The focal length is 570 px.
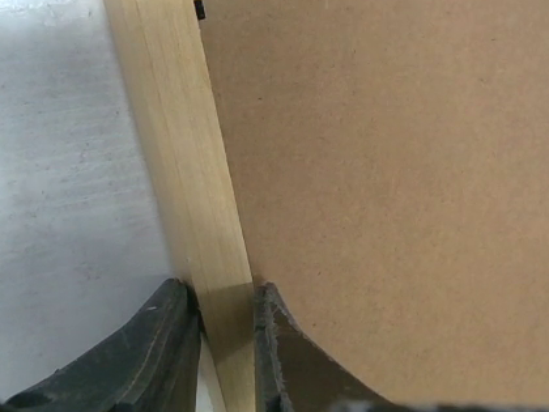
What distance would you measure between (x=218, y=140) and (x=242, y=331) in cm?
5.1

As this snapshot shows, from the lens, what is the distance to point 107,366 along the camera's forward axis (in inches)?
3.37

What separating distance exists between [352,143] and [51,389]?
111mm

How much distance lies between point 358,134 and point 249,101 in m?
0.036

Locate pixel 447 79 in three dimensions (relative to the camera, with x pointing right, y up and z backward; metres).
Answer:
(0.051, 0.038, -0.173)

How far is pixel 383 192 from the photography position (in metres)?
0.174

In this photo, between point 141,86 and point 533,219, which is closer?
point 141,86

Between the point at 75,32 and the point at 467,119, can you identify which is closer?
the point at 75,32

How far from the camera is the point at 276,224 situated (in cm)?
15.7

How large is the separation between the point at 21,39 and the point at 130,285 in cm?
6.4

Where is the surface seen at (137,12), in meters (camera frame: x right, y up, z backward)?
(-0.029, 0.041, -0.119)

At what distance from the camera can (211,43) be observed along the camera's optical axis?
13.6 centimetres

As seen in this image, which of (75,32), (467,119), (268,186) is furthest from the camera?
(467,119)

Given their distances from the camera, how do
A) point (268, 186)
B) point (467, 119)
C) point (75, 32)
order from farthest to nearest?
point (467, 119) → point (268, 186) → point (75, 32)

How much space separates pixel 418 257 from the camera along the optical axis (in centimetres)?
18.8

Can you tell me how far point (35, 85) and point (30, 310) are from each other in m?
0.053

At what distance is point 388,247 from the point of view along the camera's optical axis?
181 mm

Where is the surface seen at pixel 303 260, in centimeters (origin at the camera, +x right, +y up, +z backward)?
(0.8, -1.6, -16.6)

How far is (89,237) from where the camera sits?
0.136 m

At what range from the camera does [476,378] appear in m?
0.219

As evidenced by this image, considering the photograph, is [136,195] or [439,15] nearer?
[136,195]

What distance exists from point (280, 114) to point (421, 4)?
0.052 metres

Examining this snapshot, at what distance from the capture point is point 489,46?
0.582ft
